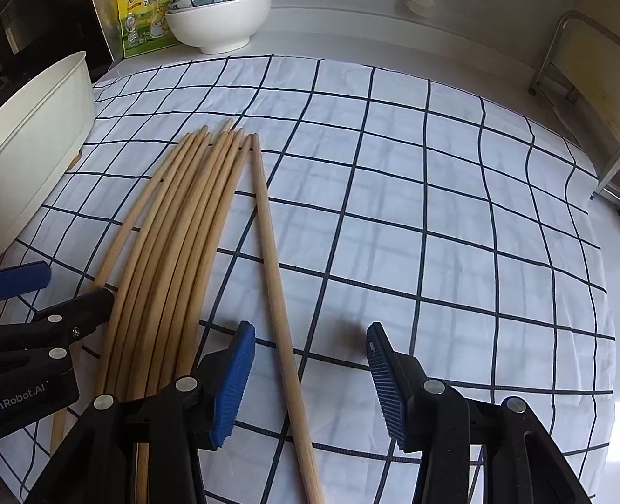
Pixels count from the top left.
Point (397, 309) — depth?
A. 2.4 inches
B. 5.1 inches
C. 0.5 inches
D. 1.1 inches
B. 5.1 inches

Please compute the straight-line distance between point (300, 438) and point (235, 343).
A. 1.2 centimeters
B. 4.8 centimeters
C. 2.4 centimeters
B. 4.8 centimeters

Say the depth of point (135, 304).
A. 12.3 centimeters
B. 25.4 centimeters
A. 12.3 centimeters

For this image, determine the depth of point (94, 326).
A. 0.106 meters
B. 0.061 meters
A. 0.106 meters

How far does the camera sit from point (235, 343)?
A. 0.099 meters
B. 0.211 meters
A. 0.099 meters

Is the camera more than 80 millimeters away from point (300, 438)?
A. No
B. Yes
B. Yes

